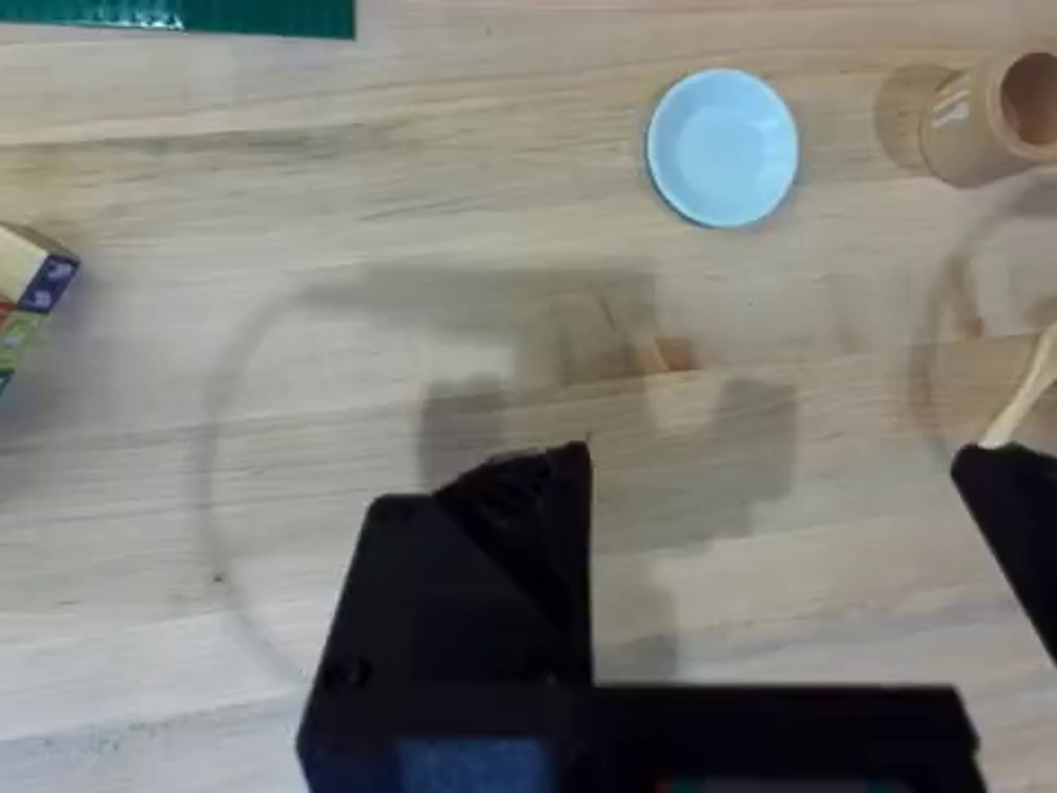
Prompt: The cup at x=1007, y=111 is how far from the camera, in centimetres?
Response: Its depth is about 41.6 cm.

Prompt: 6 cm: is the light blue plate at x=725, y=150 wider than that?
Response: yep

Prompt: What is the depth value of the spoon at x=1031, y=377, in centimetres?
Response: That's 44.7 cm.

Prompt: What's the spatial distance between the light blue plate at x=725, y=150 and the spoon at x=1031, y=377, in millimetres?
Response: Best guess: 213 mm.

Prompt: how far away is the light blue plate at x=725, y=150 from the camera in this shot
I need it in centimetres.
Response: Its depth is about 41.6 cm.

